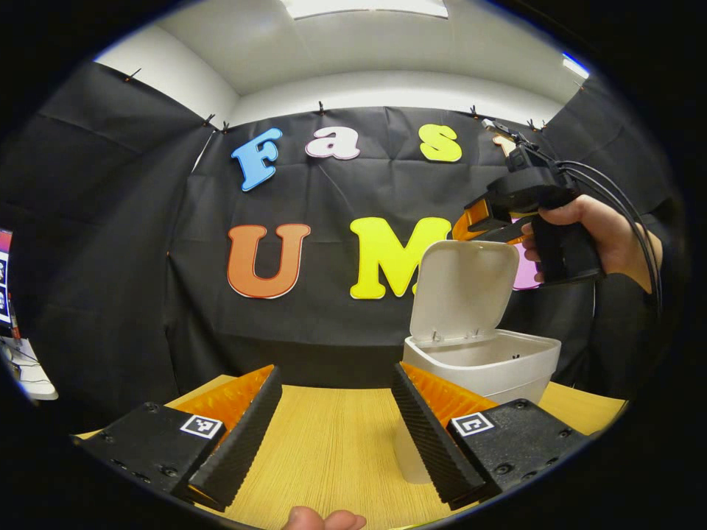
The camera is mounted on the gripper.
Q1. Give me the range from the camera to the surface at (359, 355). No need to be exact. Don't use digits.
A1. twenty-six inches

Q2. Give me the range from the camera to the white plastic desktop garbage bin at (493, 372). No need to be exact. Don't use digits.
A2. seven inches

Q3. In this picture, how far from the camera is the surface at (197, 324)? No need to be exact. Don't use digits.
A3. twenty-seven inches

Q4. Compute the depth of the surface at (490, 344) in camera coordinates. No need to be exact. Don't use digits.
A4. fourteen inches

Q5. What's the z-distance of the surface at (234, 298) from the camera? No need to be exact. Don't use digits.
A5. twenty-eight inches

